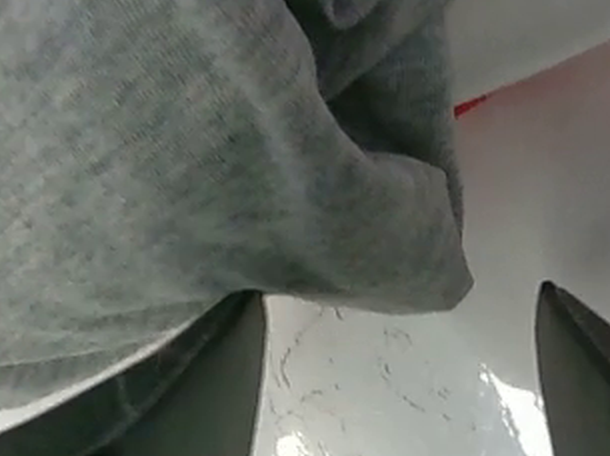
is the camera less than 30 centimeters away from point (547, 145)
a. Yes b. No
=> a. Yes
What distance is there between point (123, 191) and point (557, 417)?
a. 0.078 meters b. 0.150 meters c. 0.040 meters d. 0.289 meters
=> a. 0.078 meters
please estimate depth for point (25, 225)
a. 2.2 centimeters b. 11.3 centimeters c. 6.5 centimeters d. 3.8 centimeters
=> b. 11.3 centimeters
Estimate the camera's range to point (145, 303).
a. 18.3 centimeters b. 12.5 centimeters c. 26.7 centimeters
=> b. 12.5 centimeters
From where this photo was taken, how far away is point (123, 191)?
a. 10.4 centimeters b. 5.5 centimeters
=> a. 10.4 centimeters
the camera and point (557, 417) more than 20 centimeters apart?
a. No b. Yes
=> a. No
